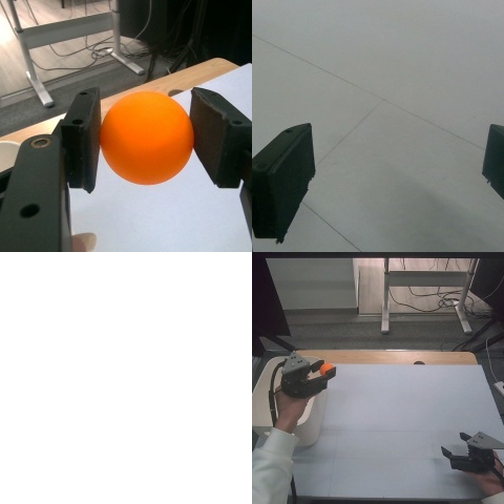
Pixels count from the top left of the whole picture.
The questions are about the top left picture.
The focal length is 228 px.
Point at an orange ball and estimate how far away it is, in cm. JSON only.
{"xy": [146, 138], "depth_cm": 10.0}
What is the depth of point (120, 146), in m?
0.10
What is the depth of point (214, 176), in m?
0.09
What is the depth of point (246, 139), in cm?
8.2
